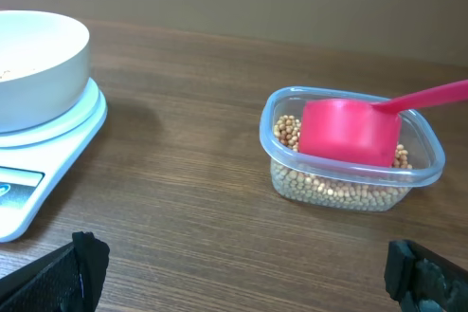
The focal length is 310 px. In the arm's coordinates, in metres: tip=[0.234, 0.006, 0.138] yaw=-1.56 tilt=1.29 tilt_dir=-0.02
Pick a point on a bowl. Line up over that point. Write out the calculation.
Bowl: at (17, 50)
Where the gripper would land: below the image
Gap right in the image ≈ -0.260 m
Gap up in the image ≈ 0.284 m
Image right, in the arm's axes = (cos(yaw), sin(yaw)) = (cos(-1.56), sin(-1.56)) = (0.011, -1.000)
Image up, in the arm's axes = (-sin(yaw), cos(yaw)) = (1.000, 0.011)
Move = gap right × image right + gap up × image up = -0.260 × (0.011, -1.000) + 0.284 × (1.000, 0.011) = (0.281, 0.263) m
New position = tip + move = (0.234, 0.006) + (0.281, 0.263) = (0.515, 0.269) m
Length of the move = √(0.281² + 0.263²) = 0.385 m
Lined up to begin with (within 0.02 m)? 0.385 ≥ 0.02, so no
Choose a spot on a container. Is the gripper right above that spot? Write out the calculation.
Container: at (365, 188)
Where the gripper would land: below the image
Gap right in the image ≈ 0.111 m
Gap up in the image ≈ 0.124 m
Image right, in the arm's axes = (cos(yaw), sin(yaw)) = (cos(-1.56), sin(-1.56)) = (0.011, -1.000)
Image up, in the arm's axes = (-sin(yaw), cos(yaw)) = (1.000, 0.011)
Move = gap right × image right + gap up × image up = 0.111 × (0.011, -1.000) + 0.124 × (1.000, 0.011) = (0.125, -0.110) m
New position = tip + move = (0.234, 0.006) + (0.125, -0.110) = (0.359, -0.104) m
Length of the move = √(0.125² + (-0.110)²) = 0.167 m
Lined up (within 0.02 m)? 0.167 ≥ 0.02, so no
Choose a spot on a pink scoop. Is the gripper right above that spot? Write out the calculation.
Pink scoop: at (350, 127)
Where the gripper would land: below the image
Gap right in the image ≈ 0.087 m
Gap up in the image ≈ 0.142 m
Image right, in the arm's axes = (cos(yaw), sin(yaw)) = (cos(-1.56), sin(-1.56)) = (0.011, -1.000)
Image up, in the arm's axes = (-sin(yaw), cos(yaw)) = (1.000, 0.011)
Move = gap right × image right + gap up × image up = 0.087 × (0.011, -1.000) + 0.142 × (1.000, 0.011) = (0.143, -0.085) m
New position = tip + move = (0.234, 0.006) + (0.143, -0.085) = (0.377, -0.079) m
Length of the move = √(0.143² + (-0.085)²) = 0.166 m
Lined up (within 0.02 m)? 0.166 ≥ 0.02, so no
